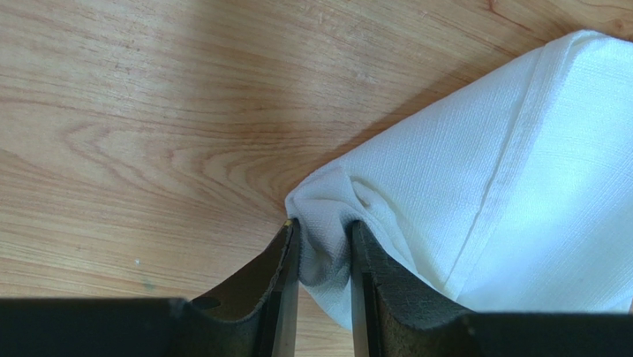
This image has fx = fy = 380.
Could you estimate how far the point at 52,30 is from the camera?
4.2 inches, roughly.

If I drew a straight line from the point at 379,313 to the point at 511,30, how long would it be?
4.6 inches or so.

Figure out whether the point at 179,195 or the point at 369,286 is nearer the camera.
Going with the point at 369,286.

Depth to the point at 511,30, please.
About 5.4 inches from the camera.

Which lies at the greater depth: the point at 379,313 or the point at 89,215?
The point at 89,215, I'd say.

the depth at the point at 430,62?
It's roughly 5.3 inches from the lens.

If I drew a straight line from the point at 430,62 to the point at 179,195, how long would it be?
That's roughly 4.1 inches.

